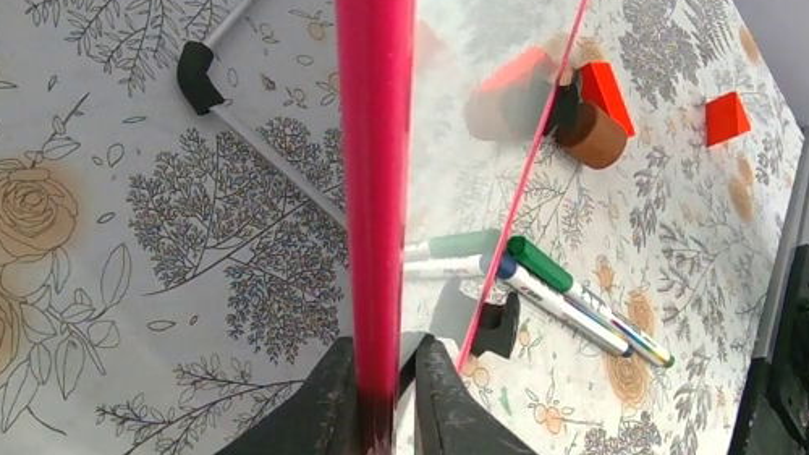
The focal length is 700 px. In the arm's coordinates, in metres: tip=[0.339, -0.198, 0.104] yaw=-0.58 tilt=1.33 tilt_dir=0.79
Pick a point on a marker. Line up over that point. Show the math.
Marker: pixel (584, 326)
Spot straight below the gripper: (198, 415)
Gap right in the picture ≈ 0.201 m
Gap up in the picture ≈ 0.067 m
Picture right, in the arm's axes = (cos(yaw), sin(yaw)) = (cos(-0.58), sin(-0.58)) = (0.836, -0.548)
Picture up, in the arm's axes = (-sin(yaw), cos(yaw)) = (0.548, 0.836)
Move = gap right × picture right + gap up × picture up = 0.201 × (0.836, -0.548) + 0.067 × (0.548, 0.836) = (0.205, -0.054) m
New position = tip + move = (0.339, -0.198) + (0.205, -0.054) = (0.544, -0.252) m
Distance to move = √(0.205² + (-0.054)²) = 0.212 m
Already lined up (within 0.02 m)? 0.212 ≥ 0.02, so no
